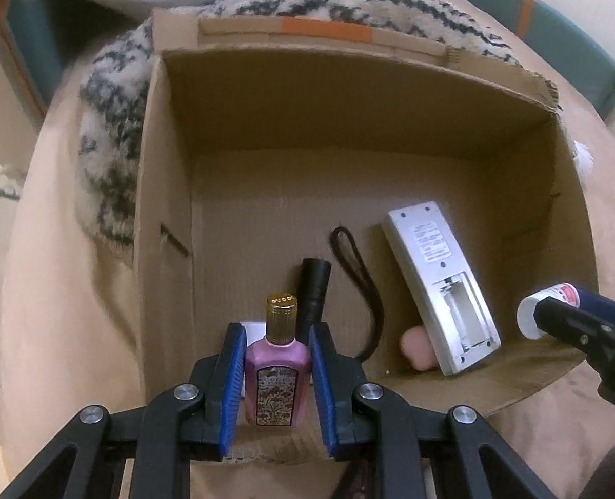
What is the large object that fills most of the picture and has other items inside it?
It is an open brown cardboard box.
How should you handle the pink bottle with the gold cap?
Hold it upright with a gentle but steady grip so it doesn't slip or get crushed.
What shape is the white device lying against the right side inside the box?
A long, flat rectangle
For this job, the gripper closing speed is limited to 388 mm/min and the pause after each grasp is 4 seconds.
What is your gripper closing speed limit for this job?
388 mm/min
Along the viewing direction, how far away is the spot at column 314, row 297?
approximately 20 cm
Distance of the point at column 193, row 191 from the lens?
approximately 21 cm
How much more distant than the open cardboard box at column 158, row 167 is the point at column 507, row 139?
approximately 10 cm
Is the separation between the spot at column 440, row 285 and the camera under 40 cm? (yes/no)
yes
